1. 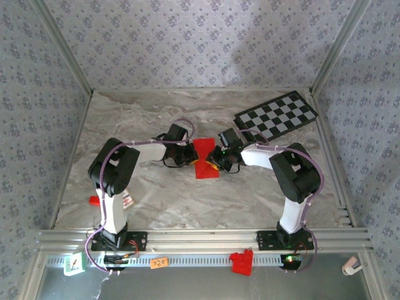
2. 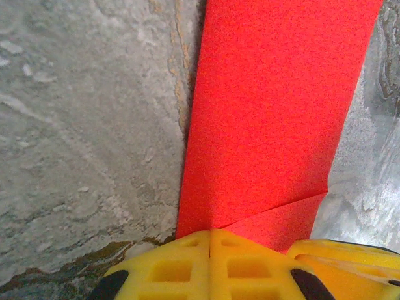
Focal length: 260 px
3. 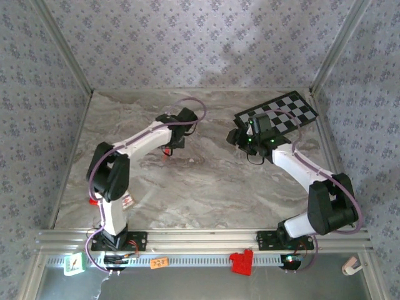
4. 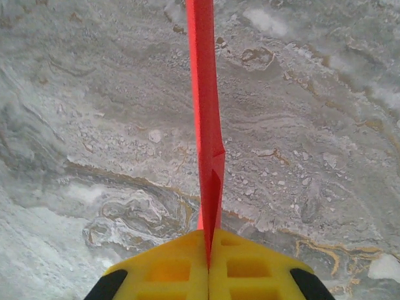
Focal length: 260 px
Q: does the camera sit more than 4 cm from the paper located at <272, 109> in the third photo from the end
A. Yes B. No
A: A.
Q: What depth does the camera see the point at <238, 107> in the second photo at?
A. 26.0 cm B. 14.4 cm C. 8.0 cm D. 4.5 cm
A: C.
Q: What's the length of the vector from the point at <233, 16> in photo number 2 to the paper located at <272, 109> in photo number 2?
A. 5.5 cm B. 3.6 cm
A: B.
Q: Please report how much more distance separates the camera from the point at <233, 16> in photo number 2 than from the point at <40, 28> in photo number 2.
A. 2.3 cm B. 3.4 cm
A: A.
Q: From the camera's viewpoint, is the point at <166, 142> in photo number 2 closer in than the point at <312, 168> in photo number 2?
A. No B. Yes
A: B.
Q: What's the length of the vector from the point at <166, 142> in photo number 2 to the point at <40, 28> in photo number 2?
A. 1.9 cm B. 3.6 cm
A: B.
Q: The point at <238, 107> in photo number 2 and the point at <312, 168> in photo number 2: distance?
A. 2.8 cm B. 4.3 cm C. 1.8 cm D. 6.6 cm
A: D.
